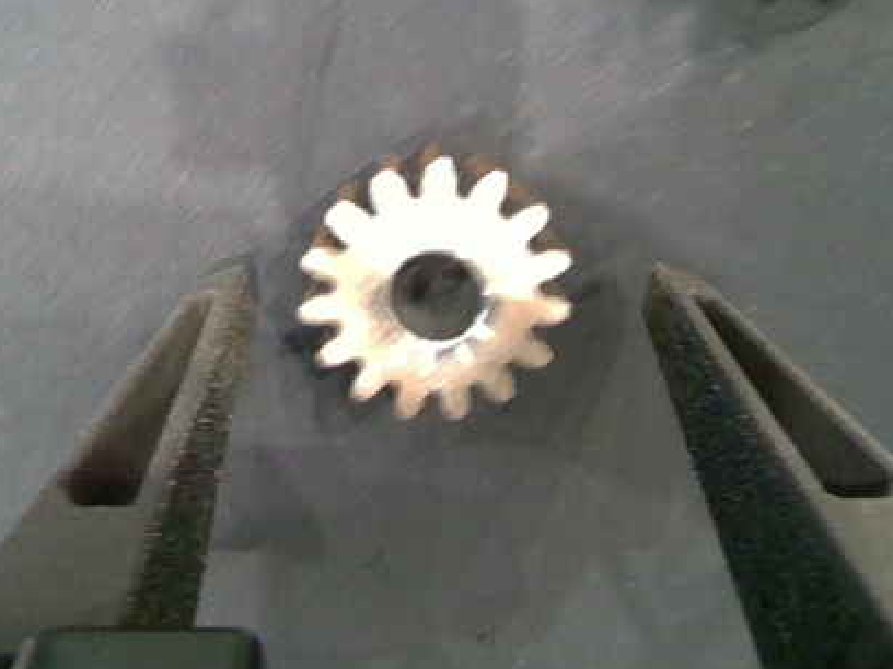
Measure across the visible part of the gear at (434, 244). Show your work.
Actual size ~ 3.7 cm
Endpoints: (434, 160), (434, 394)
Apparent size = 394 - 160 = 234 px
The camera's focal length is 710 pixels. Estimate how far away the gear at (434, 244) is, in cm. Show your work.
Distance = focal length * actual size / apparent size = 710 * 3.7 / 234 = 11.2 cm
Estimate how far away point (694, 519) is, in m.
0.152
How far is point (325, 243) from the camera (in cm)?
11.4
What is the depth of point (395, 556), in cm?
15.6
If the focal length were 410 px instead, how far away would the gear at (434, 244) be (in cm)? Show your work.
Distance = focal length * actual size / apparent size = 410 * 3.7 / 234 = 6.5 cm
